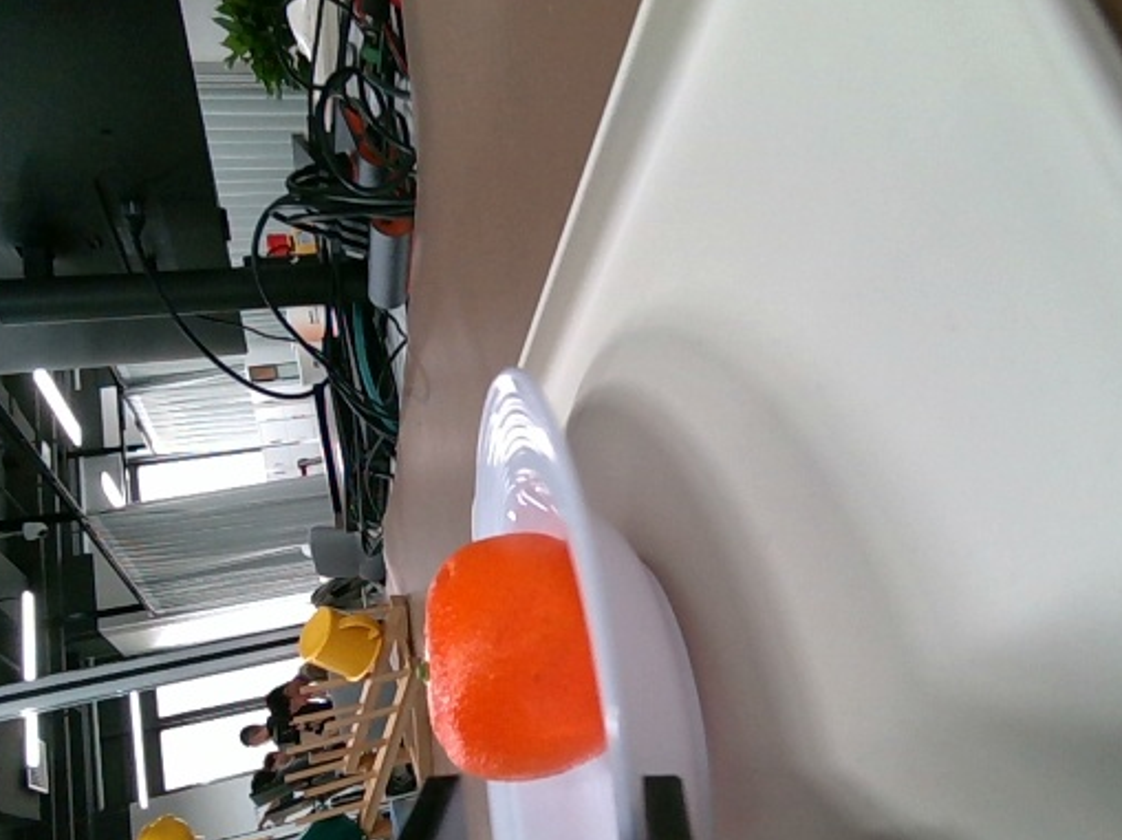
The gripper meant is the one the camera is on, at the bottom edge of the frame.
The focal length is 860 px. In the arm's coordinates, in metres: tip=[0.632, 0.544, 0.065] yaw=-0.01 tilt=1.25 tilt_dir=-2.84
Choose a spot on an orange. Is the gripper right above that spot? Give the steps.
Orange: at (516, 655)
Where the gripper would land: (806, 751)
Error right in the image: about -0.060 m
Error up in the image: about -0.002 m
Image right, in the arm's axes = (cos(yaw), sin(yaw)) = (cos(-0.01), sin(-0.01)) = (1.000, -0.010)
Image up, in the arm's axes = (-sin(yaw), cos(yaw)) = (0.010, 1.000)
Move = error right * image right + error up * image up = -0.060 * (1.000, -0.010) + (-0.002) * (0.010, 1.000) = (-0.060, -0.001) m
New position = tip + move = (0.632, 0.544) + (-0.060, -0.001) = (0.572, 0.543) m
Length of the move = sqrt((-0.060)^2 + (-0.001)^2) = 0.060 m
Lined up (within 0.02 m)? 0.060 >= 0.02, so no
